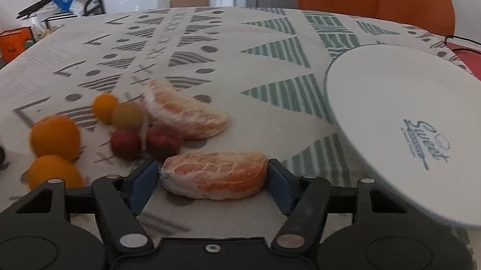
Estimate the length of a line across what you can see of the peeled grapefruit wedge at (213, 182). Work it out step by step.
True size ≈ 2.8 cm
Edges: (213, 200), (214, 152)
Size in pixels = √((214 - 213)² + (200 - 152)²) = 48 px
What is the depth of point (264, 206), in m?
0.146
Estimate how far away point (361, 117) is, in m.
0.181
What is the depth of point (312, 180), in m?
0.093
